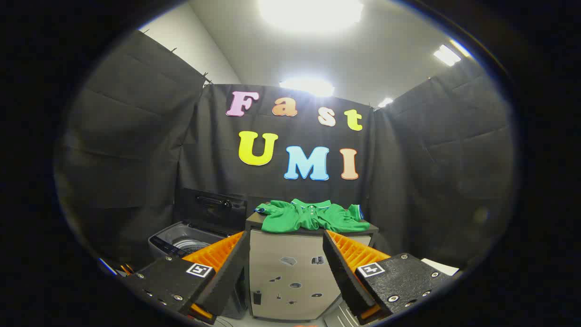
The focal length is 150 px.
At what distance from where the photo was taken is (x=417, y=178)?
2.618 feet

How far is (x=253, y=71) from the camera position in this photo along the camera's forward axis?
89.27 inches

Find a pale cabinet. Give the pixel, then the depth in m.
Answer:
(290, 271), 0.338 m

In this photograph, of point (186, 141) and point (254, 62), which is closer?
point (186, 141)

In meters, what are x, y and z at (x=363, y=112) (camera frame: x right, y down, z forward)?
(0.739, -0.597, 1.368)

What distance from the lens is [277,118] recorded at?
1308mm

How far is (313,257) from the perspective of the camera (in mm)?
344

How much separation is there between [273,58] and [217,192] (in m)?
2.417

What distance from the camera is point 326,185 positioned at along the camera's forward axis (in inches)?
47.08

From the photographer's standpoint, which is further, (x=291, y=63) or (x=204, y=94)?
(x=291, y=63)

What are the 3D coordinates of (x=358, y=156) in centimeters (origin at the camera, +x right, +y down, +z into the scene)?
(58.5, -7.1, 124.3)

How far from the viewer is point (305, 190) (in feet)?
3.913

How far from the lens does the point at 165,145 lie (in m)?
0.867

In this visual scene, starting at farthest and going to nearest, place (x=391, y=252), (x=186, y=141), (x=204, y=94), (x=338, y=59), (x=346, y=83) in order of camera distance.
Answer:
(x=346, y=83), (x=338, y=59), (x=204, y=94), (x=186, y=141), (x=391, y=252)

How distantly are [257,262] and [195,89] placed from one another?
63.42 inches

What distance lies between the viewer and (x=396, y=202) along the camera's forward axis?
90.6 cm

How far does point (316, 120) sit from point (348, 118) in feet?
1.065

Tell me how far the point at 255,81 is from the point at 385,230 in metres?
3.243
